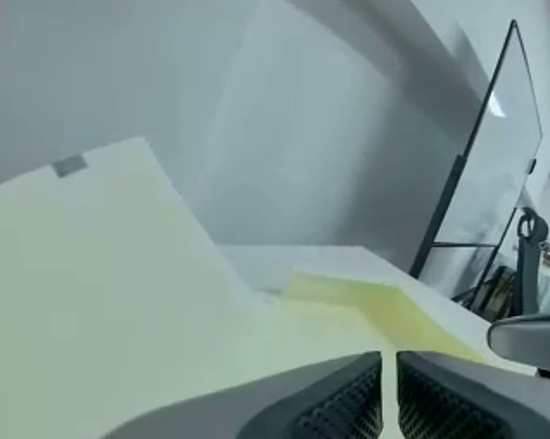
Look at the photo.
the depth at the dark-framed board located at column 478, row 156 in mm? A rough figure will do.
~700 millimetres.
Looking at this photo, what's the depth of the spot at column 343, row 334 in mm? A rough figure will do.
~346 millimetres.
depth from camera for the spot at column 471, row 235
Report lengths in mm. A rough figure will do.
~939 millimetres.
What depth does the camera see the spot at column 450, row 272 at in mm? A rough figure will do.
~1725 millimetres.
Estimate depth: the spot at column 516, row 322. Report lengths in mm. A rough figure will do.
~120 millimetres.
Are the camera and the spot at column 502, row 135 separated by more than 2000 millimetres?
No.
